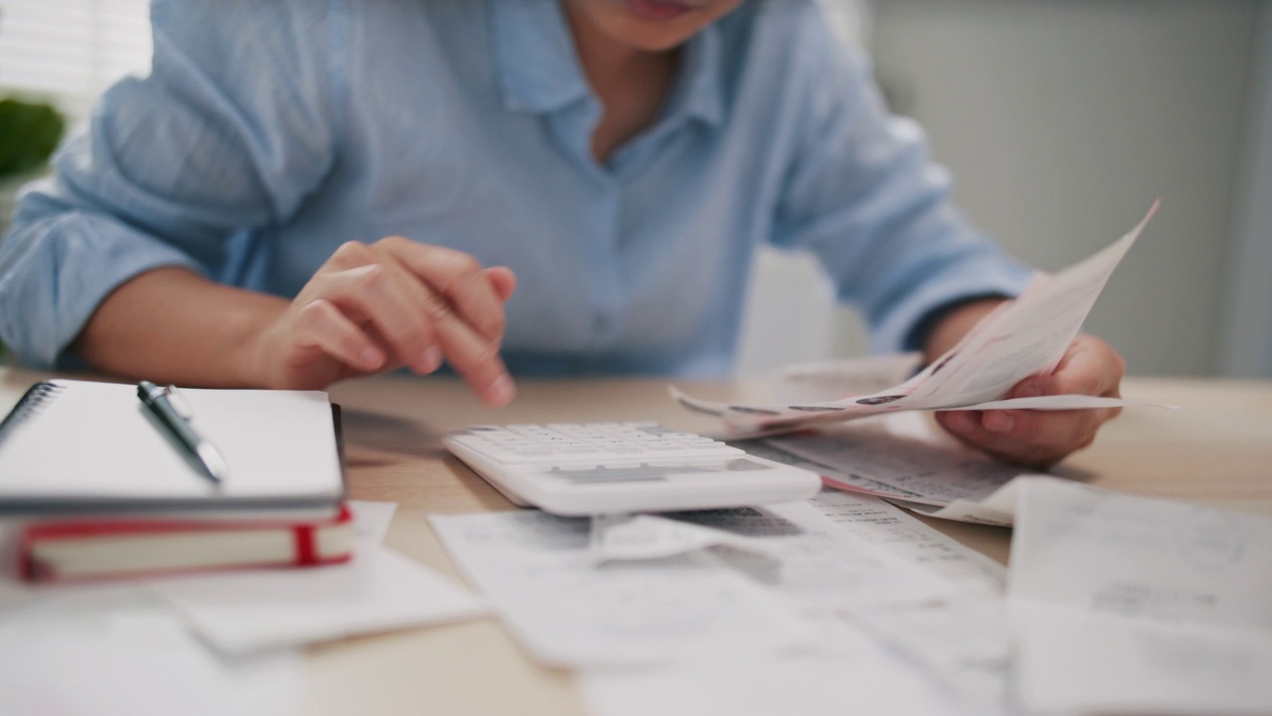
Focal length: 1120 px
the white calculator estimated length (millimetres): 193
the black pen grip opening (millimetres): 13
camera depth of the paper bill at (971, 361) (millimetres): 625
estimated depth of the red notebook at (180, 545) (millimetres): 452
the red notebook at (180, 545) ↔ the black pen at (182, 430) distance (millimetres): 79
